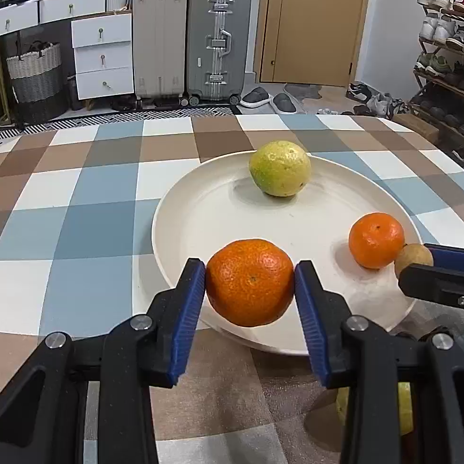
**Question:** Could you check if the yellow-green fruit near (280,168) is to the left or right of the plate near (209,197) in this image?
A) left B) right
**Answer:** B

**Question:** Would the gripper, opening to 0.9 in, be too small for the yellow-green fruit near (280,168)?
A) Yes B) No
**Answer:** A

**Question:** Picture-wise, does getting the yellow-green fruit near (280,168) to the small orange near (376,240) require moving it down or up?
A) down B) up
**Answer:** A

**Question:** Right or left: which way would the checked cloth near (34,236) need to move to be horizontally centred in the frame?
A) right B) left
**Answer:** A

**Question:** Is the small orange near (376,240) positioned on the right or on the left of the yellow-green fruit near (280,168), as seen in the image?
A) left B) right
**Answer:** B

